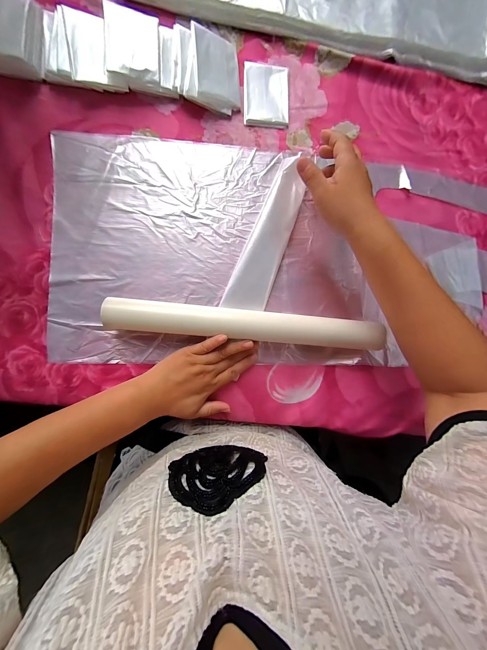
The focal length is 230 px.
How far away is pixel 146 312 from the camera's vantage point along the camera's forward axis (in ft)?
0.94

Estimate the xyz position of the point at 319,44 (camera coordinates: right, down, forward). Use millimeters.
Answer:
(110, -408, 340)

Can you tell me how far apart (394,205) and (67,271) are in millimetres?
482

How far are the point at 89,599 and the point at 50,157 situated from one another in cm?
45.5

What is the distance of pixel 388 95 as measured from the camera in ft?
1.16

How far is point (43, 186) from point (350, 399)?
509 mm

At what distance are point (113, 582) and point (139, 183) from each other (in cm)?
40.8

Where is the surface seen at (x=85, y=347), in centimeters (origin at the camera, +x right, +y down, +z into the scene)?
(-21.0, 3.0, 31.1)

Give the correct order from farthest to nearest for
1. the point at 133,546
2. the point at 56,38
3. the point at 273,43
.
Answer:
the point at 273,43
the point at 56,38
the point at 133,546

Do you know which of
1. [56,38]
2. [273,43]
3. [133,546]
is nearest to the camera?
[133,546]

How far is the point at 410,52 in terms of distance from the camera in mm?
347

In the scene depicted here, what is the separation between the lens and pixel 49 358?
1.000 feet

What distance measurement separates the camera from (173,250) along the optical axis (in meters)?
0.32

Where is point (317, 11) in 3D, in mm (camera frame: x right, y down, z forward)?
(105, -446, 332)

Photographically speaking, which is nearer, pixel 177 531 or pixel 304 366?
pixel 177 531

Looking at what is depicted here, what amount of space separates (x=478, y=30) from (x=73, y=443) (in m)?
0.77

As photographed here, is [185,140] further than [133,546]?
Yes

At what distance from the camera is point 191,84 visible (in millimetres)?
307

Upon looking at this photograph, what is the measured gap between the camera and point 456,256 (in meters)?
0.35

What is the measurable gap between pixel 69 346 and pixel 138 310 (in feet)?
0.37

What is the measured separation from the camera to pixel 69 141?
1.013ft

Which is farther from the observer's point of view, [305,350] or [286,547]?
[305,350]

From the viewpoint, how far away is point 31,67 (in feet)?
0.95
